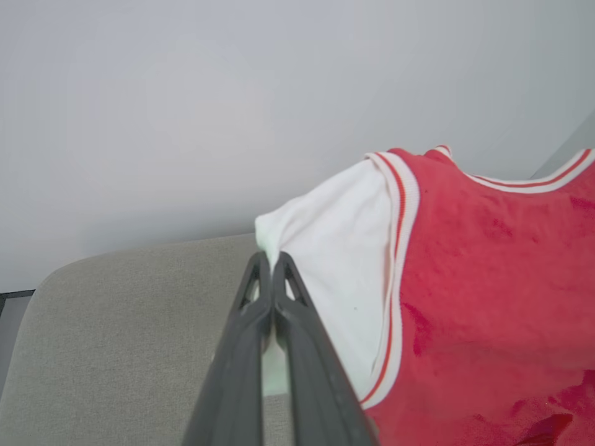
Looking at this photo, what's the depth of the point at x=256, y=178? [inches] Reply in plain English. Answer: Looking through the camera, the point at x=256, y=178 is about 20.8 in away.
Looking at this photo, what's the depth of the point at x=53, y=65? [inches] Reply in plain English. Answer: Looking through the camera, the point at x=53, y=65 is about 13.0 in away.
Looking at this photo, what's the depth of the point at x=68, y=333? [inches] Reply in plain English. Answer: Looking through the camera, the point at x=68, y=333 is about 15.2 in away.
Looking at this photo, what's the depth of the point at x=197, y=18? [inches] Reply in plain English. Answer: Looking through the camera, the point at x=197, y=18 is about 12.5 in away.
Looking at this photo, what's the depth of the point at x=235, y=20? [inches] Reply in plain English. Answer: Looking through the camera, the point at x=235, y=20 is about 12.8 in away.
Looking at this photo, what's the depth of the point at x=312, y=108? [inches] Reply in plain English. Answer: Looking through the camera, the point at x=312, y=108 is about 16.8 in away.
